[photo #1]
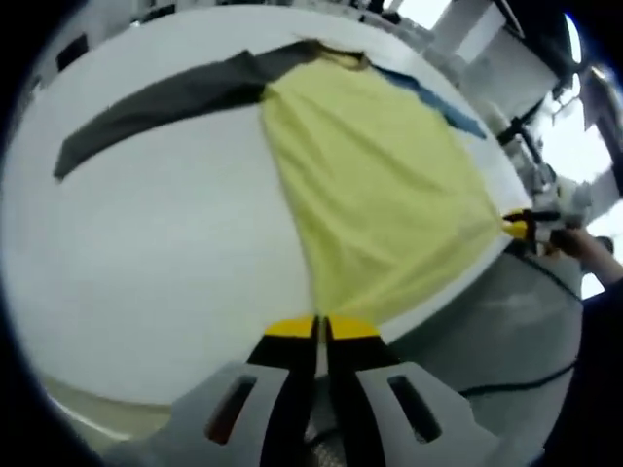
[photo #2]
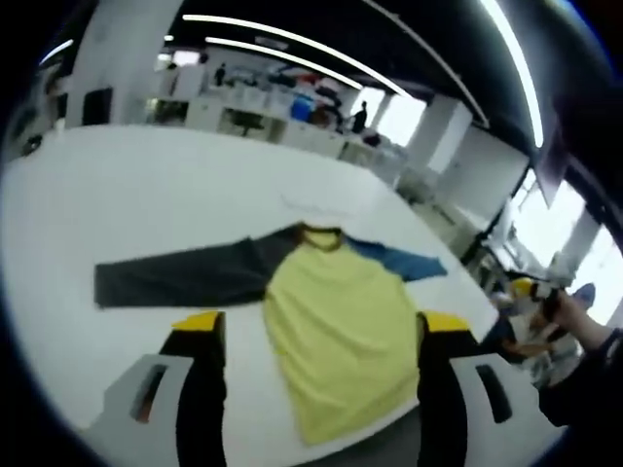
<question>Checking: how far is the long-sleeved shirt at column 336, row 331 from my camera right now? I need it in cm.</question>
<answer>around 31.9 cm</answer>
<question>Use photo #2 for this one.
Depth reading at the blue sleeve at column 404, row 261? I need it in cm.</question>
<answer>around 58.0 cm</answer>
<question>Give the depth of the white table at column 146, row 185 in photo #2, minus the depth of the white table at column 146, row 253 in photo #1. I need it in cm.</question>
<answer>28.6 cm</answer>
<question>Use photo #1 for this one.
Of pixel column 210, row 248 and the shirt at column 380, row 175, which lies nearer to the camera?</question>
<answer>pixel column 210, row 248</answer>
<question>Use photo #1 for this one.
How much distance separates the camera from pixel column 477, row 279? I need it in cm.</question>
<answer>around 20.5 cm</answer>
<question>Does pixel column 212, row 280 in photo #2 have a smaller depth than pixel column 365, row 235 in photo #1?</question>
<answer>no</answer>
